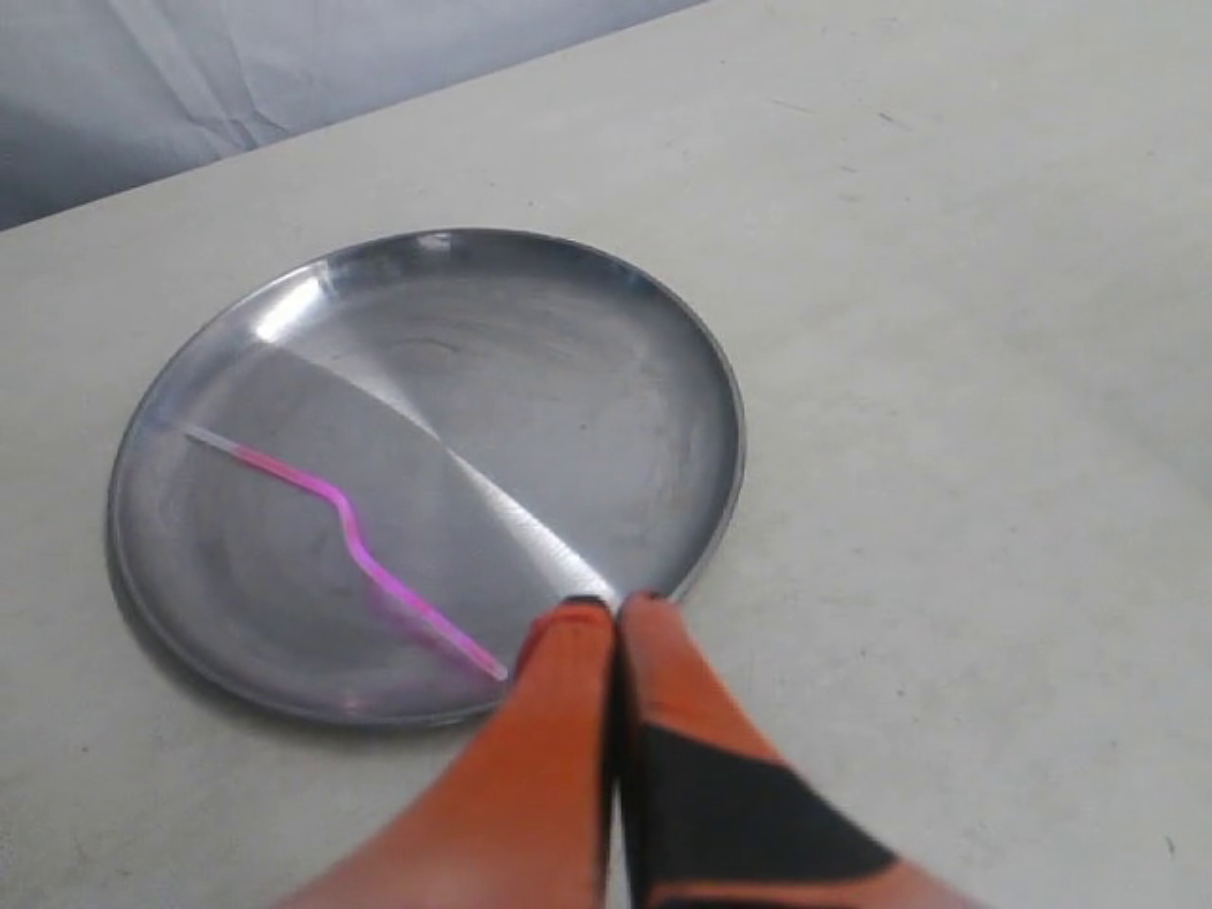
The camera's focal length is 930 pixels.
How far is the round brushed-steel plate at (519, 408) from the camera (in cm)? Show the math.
Physical span ≈ 24.7 cm
Edges: (154, 631), (687, 307)
Span in the image = √((687 - 154)² + (631 - 307)²) = 624 px
Depth = focal length · physical span / span in the image = 930 · 24.7 / 624 = 36.8 cm
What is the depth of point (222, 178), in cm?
51.2
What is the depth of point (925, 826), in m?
0.286
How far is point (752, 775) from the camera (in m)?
0.076
